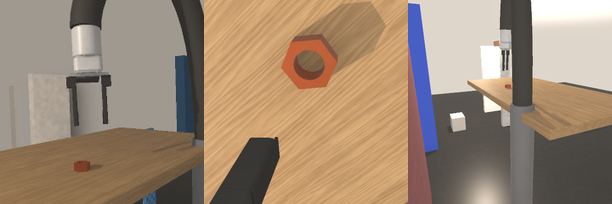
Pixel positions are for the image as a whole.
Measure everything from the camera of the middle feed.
> Need to know the nearer one: the spot at pixel 207,113 or the spot at pixel 287,30.
Comparing the spot at pixel 207,113 and the spot at pixel 287,30, the smaller distance from the camera belongs to the spot at pixel 287,30.
> Please determine how far apart the nut at 305,75 and the spot at pixel 301,24 are. Report lengths in metres.
The straight-line distance between the nut at 305,75 and the spot at pixel 301,24 is 0.034 metres.
> From the spot at pixel 204,147, how far is the spot at pixel 267,198? Report lengths in metres.
In the real scene, the spot at pixel 204,147 and the spot at pixel 267,198 are separated by 0.070 metres, point to point.
> If you stretched a string from the spot at pixel 339,38 straight to the spot at pixel 207,113, how long would it be? Report lengths in metres.
The distance from the spot at pixel 339,38 to the spot at pixel 207,113 is 0.116 metres.
> What's the distance from my viewpoint to the nut at 305,75? Report lengths in metres.
Looking through the camera, the nut at 305,75 is about 0.202 metres away.
> Say the depth of the spot at pixel 267,198. Report lengths in metres.
The spot at pixel 267,198 is at a depth of 0.266 metres.
